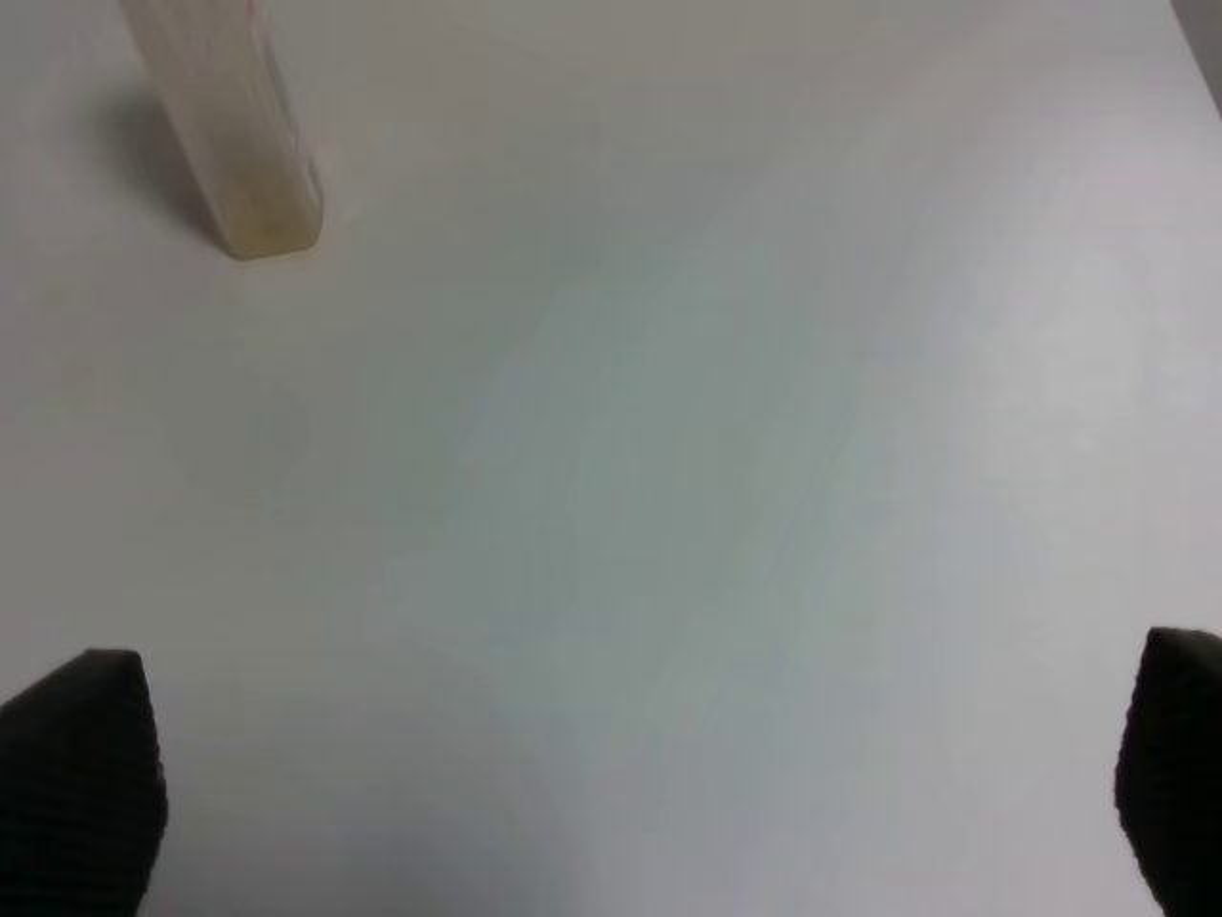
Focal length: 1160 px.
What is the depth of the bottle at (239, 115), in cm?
41.0
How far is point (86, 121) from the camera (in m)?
0.520
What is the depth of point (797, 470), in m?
0.425
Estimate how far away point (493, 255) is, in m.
0.482
